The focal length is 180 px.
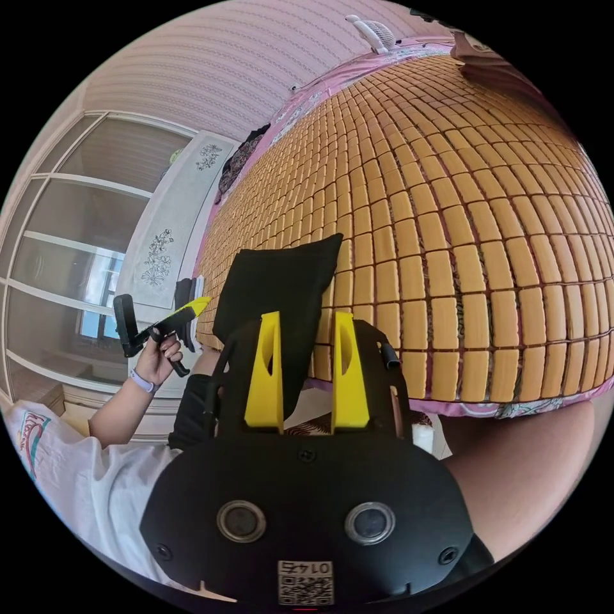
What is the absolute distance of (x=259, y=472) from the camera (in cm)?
3.9

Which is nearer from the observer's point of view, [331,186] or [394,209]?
[394,209]

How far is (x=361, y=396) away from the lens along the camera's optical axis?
0.067m

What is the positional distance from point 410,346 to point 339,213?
8.49 inches

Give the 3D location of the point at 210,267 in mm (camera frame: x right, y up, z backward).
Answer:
(-507, 236, -822)

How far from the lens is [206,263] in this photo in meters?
0.972

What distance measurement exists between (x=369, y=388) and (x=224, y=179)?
5.934 feet

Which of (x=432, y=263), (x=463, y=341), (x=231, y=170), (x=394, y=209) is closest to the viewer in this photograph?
(x=463, y=341)

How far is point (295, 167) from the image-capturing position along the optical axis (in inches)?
16.15

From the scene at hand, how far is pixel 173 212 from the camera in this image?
1178 millimetres

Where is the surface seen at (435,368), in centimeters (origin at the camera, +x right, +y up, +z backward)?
(11.3, -4.8, -13.3)

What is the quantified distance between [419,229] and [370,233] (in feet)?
0.205

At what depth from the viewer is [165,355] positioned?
12.24 inches

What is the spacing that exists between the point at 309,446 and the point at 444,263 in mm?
181

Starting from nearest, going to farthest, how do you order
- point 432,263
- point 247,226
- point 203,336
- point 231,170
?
1. point 432,263
2. point 247,226
3. point 203,336
4. point 231,170

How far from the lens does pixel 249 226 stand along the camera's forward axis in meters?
0.531

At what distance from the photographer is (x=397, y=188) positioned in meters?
0.181

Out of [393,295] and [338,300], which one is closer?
[393,295]

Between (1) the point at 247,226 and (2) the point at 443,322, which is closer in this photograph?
(2) the point at 443,322

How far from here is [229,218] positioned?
78.6 cm

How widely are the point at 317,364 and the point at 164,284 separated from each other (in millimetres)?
1527

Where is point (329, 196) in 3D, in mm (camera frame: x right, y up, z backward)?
(36, 206, -275)

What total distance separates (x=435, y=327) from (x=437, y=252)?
7.4 centimetres
